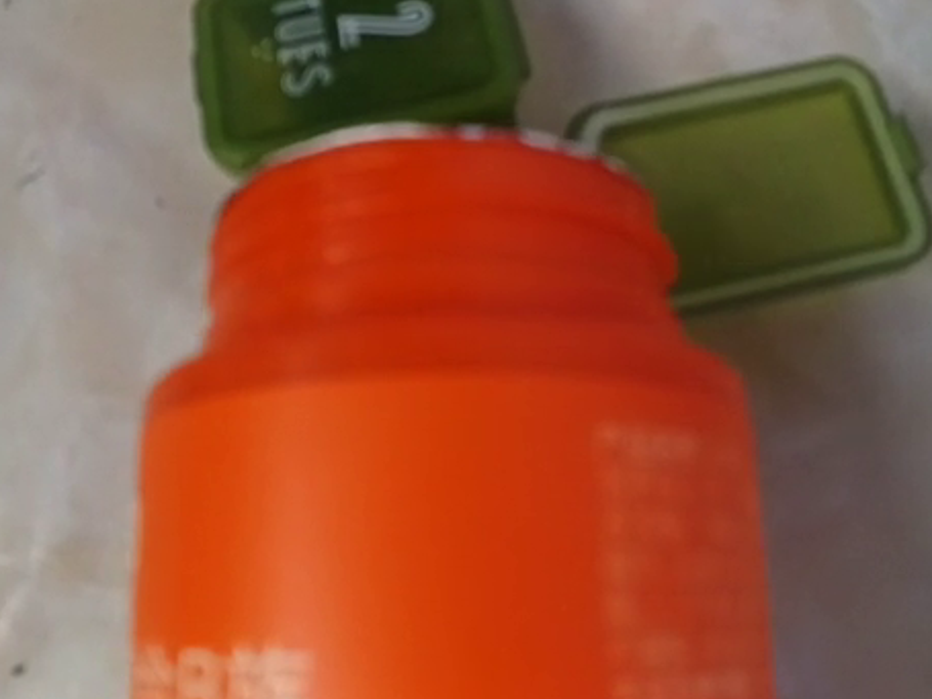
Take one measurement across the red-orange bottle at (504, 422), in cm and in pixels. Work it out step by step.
Physical size ≈ 4.5 cm
Endpoints: (148, 422), (748, 422)
Size in the image = 748 − 148 = 600 px
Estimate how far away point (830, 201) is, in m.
0.12
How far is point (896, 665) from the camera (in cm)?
11.5
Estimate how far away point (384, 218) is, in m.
0.07
